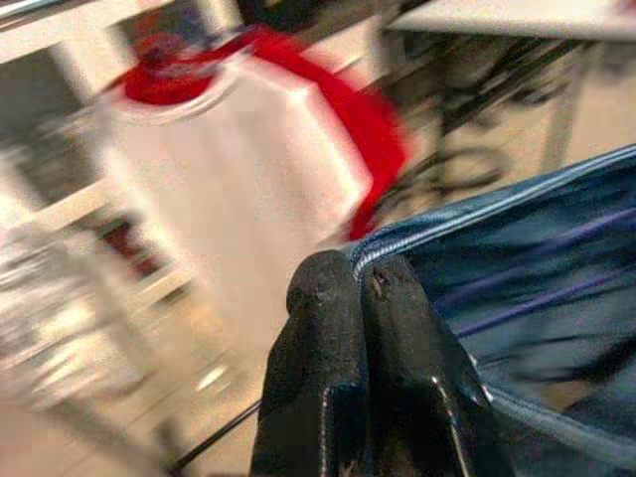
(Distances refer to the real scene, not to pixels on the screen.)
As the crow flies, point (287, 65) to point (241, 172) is 6.0 inches.
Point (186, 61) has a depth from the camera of 18.6 inches.
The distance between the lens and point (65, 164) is 37.1 inches.
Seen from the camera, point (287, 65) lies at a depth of 17.5 inches.
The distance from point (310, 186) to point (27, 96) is 28.3 inches.
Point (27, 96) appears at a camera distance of 32.9 inches.
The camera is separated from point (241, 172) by 20.9 inches.
